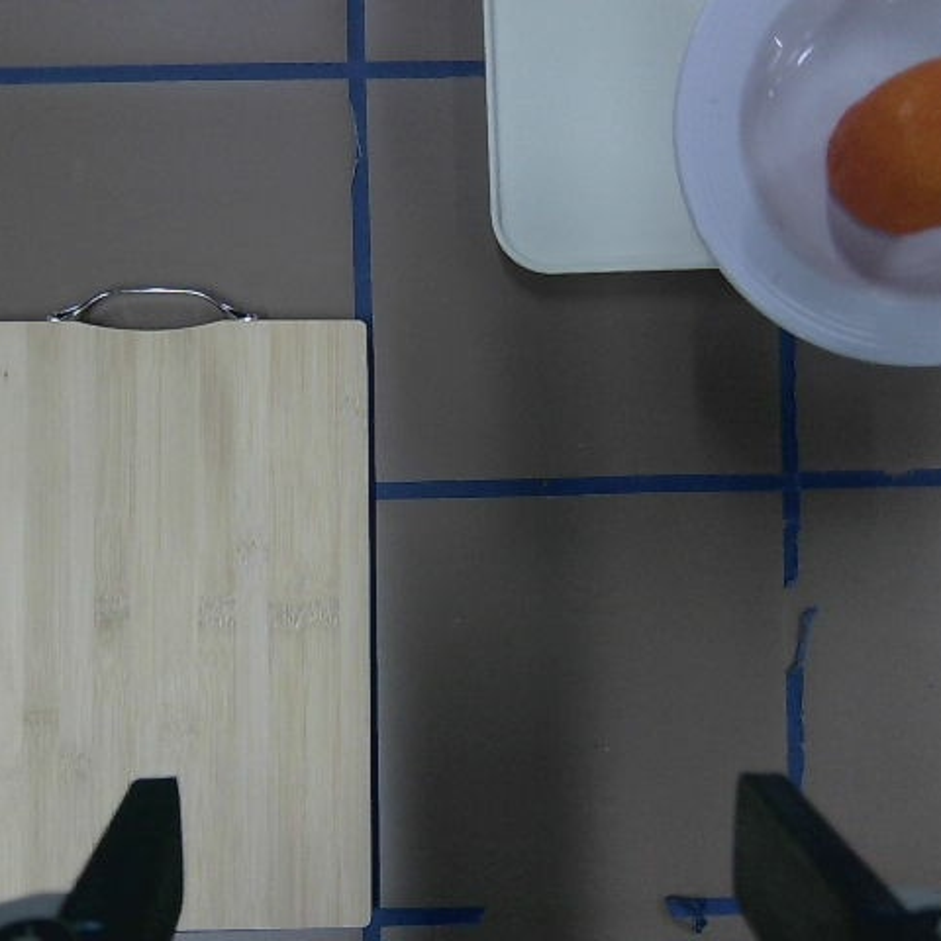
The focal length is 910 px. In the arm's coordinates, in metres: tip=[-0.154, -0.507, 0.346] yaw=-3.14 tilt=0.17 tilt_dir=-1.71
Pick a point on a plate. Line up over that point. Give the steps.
Plate: at (773, 73)
Going straight down, the gripper lands at: (393, 613)
Offset right in the image ≈ 0.183 m
Offset up in the image ≈ 0.262 m
Image right, in the arm's axes = (cos(yaw), sin(yaw)) = (cos(-3.14), sin(-3.14)) = (-1.000, -0.002)
Image up, in the arm's axes = (-sin(yaw), cos(yaw)) = (0.002, -1.000)
Move = offset right · image right + offset up · image up = 0.183 · (-1.000, -0.002) + 0.262 · (0.002, -1.000) = (-0.182, -0.262) m
New position = tip + move = (-0.154, -0.507) + (-0.182, -0.262) = (-0.336, -0.769) m
Length of the move = √((-0.182)² + (-0.262)²) = 0.319 m
Already lined up (within 0.02 m)? 0.319 ≥ 0.02, so no
